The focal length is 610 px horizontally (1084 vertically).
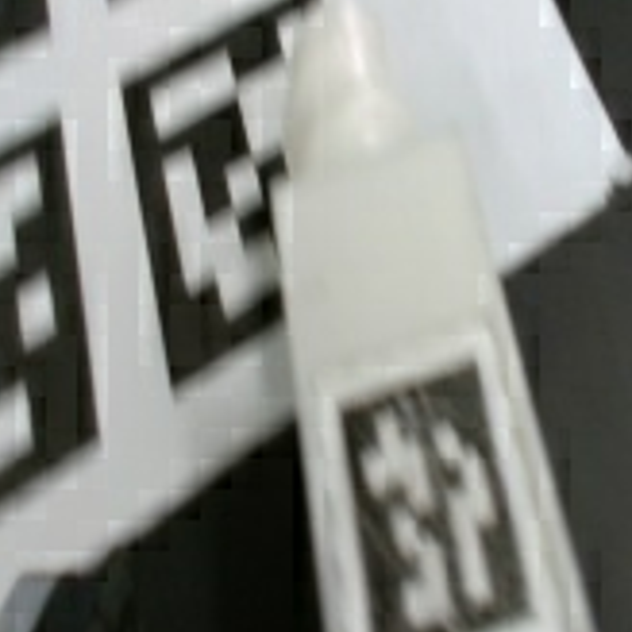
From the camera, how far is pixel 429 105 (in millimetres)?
133

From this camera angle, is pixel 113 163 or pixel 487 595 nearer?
pixel 487 595

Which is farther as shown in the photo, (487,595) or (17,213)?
(17,213)

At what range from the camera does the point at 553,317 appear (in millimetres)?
115

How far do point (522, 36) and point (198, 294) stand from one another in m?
0.080

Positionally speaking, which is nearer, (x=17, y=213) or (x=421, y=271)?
(x=421, y=271)

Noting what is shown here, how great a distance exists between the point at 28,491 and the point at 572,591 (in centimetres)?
9.2

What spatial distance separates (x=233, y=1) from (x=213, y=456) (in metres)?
0.067

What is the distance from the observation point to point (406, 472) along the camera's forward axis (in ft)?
0.251

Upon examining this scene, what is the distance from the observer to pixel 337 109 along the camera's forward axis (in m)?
0.104

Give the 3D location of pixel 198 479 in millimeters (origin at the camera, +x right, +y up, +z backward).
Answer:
(-21, -16, -111)

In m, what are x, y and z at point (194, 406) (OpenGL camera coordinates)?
(-0.022, -0.009, -0.115)

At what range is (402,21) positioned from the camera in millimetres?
142

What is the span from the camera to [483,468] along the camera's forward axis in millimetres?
76

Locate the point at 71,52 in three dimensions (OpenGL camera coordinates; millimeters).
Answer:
(-57, 35, -146)

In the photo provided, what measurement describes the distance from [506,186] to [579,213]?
0.015m

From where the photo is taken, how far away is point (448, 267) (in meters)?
0.085

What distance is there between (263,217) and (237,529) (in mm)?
38

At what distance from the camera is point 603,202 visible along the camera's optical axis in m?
0.122

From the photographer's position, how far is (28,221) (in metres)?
0.132

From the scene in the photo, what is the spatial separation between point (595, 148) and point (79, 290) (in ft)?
0.355
